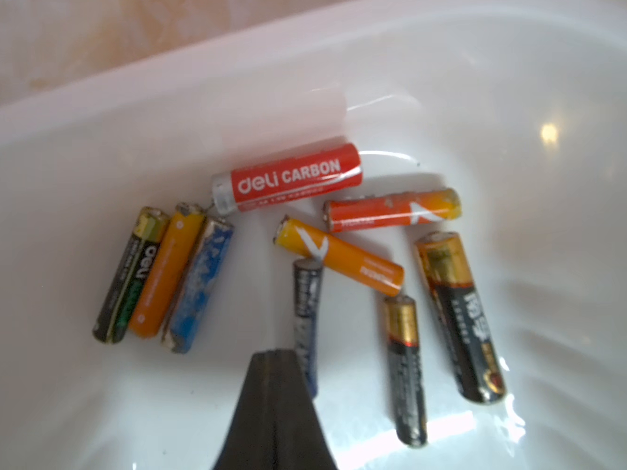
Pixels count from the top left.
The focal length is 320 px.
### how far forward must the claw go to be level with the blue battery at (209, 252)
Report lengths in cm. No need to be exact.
2

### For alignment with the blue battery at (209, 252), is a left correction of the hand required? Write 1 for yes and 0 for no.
1

